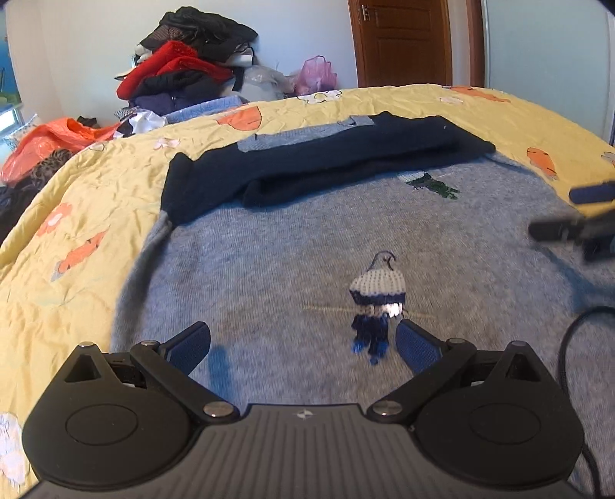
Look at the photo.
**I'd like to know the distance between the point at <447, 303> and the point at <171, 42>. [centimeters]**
approximately 177.6cm

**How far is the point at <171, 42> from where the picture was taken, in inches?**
approximately 45.2in

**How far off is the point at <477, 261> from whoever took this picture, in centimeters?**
approximately 17.2cm

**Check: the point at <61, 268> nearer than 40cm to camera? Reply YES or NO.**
YES

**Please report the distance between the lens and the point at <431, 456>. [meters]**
approximately 0.041m

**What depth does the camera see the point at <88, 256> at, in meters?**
approximately 0.250m

